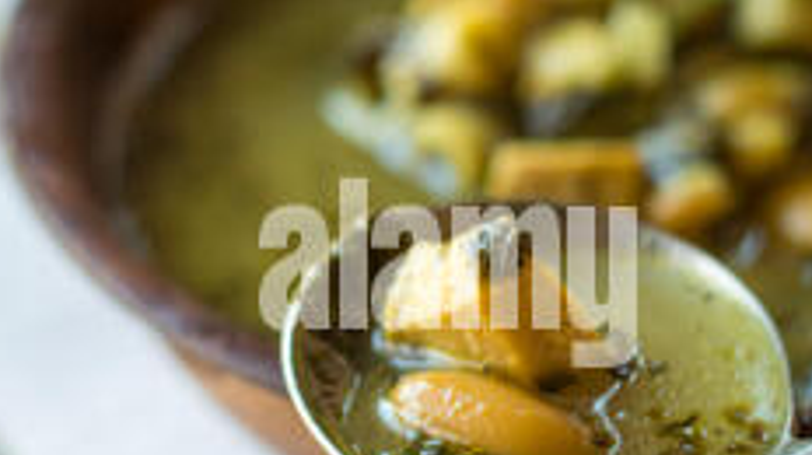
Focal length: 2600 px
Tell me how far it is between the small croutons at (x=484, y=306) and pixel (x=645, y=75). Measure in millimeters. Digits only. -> 119
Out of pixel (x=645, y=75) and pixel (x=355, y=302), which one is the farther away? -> pixel (x=645, y=75)
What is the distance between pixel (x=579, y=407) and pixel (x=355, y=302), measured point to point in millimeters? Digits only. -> 35
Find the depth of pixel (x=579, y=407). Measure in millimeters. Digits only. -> 330
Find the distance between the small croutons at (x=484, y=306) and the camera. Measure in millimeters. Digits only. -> 325
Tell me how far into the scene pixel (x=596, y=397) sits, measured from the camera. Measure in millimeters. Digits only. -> 332
